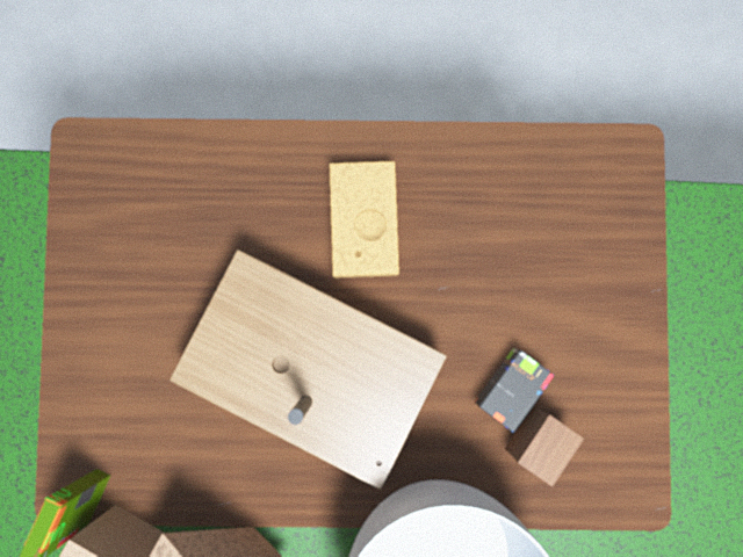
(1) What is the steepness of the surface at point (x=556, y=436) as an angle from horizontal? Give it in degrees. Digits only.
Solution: 0
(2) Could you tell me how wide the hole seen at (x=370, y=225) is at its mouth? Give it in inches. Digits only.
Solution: 1.0
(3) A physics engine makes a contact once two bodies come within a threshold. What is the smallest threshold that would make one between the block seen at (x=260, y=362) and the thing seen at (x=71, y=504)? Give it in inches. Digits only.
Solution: 4.0
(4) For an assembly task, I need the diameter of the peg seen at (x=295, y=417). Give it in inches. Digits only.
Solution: 0.4
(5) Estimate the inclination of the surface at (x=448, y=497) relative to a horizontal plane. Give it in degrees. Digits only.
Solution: 89
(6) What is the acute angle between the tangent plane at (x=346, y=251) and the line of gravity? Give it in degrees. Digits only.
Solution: 90
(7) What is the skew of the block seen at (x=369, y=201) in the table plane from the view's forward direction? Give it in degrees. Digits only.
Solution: 2
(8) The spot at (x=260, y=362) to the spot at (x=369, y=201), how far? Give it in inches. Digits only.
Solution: 5.7
